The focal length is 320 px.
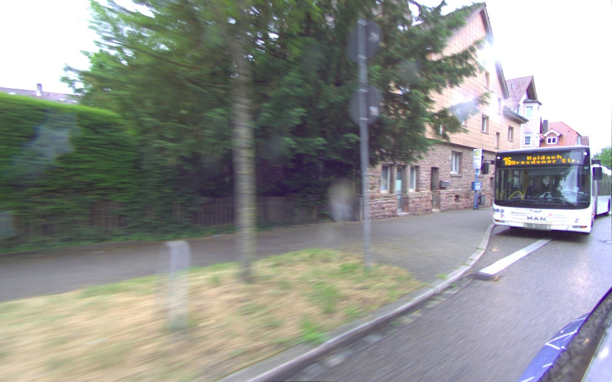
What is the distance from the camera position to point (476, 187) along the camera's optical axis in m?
18.6

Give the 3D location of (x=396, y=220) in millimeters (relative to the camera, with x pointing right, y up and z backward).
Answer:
(3569, -1213, -11943)

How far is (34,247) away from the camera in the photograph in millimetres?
5151

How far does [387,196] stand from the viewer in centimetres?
1269

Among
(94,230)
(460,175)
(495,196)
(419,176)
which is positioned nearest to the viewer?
(94,230)

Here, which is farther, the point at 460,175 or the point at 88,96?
the point at 460,175

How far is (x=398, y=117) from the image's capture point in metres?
7.18

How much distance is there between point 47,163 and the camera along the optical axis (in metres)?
5.56

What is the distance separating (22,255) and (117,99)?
10.5 feet

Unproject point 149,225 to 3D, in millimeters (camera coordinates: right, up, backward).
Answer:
(-3105, -745, -6421)

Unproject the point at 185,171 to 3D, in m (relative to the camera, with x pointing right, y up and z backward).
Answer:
(-2.59, 0.33, -7.01)

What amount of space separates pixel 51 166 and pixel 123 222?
1.71m

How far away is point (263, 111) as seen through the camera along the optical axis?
565cm

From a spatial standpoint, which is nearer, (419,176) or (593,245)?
(593,245)

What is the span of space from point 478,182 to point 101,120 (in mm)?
19022

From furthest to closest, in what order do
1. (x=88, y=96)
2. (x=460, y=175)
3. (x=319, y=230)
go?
1. (x=460, y=175)
2. (x=319, y=230)
3. (x=88, y=96)

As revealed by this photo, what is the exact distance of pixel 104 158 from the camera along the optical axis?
19.0 feet

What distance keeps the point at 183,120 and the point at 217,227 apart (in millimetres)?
2482

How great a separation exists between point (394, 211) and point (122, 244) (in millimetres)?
10106

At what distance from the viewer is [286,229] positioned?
848cm

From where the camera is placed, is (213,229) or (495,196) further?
(495,196)

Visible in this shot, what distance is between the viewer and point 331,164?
10.6 meters

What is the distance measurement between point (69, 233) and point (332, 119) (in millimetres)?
6099
